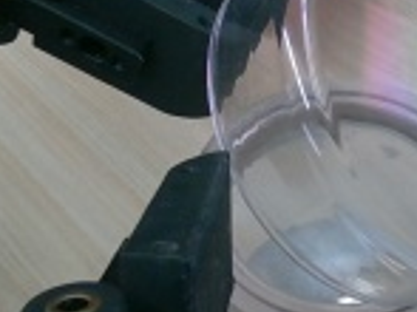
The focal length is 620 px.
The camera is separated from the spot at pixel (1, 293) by 0.260 meters.
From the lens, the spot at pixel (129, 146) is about 0.297 meters away.
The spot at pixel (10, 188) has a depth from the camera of 0.293 meters.
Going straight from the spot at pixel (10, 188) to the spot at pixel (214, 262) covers 0.230 meters.
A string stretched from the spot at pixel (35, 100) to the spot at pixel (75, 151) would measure 0.044 meters.
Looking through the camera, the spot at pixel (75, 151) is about 0.300 meters away.
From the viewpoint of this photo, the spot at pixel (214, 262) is 0.080 meters away.
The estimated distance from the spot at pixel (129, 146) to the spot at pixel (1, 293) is 0.083 meters.
